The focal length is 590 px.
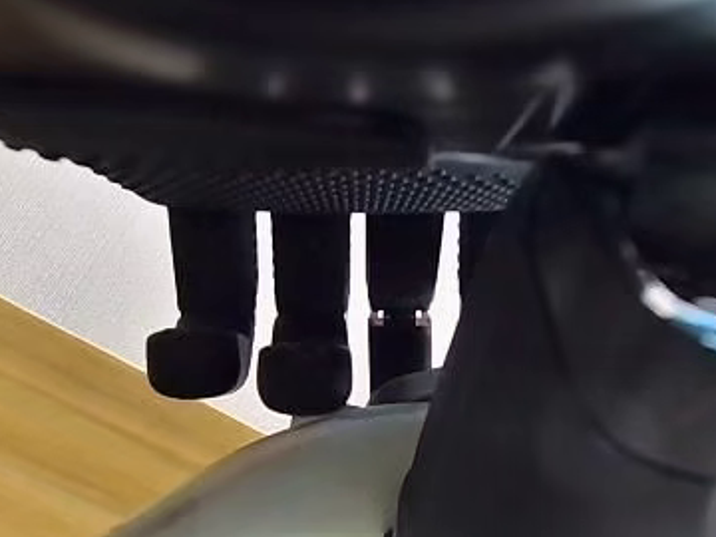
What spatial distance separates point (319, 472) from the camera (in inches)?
3.04

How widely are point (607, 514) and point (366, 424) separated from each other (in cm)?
4.1

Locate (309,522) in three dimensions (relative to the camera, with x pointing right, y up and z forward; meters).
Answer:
(-0.007, -0.035, 0.080)

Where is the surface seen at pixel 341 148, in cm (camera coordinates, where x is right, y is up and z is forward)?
(-0.2, 1.1, 5.8)

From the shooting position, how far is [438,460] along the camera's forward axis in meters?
0.046

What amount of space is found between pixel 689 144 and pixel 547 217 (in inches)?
0.45

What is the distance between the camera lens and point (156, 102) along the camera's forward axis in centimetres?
5.3

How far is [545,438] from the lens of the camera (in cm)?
3.8

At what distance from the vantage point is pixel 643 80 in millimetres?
49

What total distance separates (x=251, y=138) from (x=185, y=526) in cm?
6.6

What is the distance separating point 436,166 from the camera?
62mm

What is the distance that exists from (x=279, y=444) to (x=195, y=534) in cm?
2.0

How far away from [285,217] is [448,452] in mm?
70

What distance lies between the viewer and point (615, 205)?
0.044 m

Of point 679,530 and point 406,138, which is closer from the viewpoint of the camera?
point 679,530

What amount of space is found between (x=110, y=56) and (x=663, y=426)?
0.049 metres

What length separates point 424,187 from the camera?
2.95 inches

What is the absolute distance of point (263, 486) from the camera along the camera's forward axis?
8.2 centimetres

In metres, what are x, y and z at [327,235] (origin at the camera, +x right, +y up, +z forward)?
(-0.006, 0.006, 0.109)
